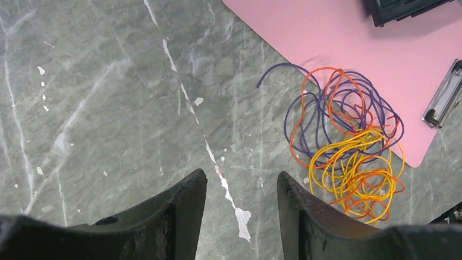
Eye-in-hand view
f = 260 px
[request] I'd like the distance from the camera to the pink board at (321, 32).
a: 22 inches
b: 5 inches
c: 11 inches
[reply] c: 11 inches
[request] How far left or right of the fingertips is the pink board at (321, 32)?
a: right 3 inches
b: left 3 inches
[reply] a: right 3 inches
